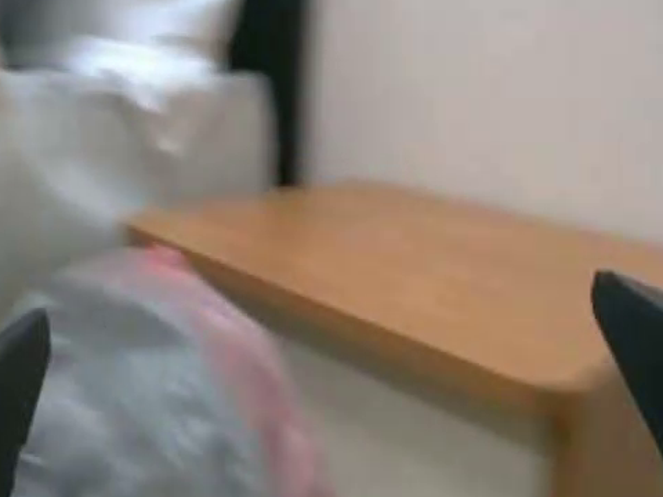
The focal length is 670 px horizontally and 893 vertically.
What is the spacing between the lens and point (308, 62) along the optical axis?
85.3 centimetres

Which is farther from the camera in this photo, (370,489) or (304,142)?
(304,142)

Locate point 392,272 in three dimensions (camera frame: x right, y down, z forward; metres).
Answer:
(0.042, 0.013, 0.482)

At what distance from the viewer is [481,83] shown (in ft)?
2.349

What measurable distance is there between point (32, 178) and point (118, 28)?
0.191 meters

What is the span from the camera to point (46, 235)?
571 mm

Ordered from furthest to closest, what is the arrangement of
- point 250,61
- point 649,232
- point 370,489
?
1. point 250,61
2. point 649,232
3. point 370,489

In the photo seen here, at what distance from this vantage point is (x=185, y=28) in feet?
2.380

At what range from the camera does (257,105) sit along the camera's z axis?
2.673ft

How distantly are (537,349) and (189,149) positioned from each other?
16.95 inches

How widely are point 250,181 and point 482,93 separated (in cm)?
27.5

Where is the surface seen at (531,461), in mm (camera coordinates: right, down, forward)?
(102, 83, 357)

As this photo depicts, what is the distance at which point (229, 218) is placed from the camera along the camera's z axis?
0.593 m

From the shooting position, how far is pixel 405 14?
0.762 m

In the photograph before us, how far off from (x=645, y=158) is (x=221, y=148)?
1.396 feet

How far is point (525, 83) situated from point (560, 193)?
89 mm

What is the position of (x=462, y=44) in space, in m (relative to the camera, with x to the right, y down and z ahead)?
(0.136, -0.162, 0.725)

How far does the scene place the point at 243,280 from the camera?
1.509 ft

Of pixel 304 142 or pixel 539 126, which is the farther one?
pixel 304 142

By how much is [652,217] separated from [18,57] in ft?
2.140

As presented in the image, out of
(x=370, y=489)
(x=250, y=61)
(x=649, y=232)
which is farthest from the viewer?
(x=250, y=61)

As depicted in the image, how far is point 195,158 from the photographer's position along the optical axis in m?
0.711
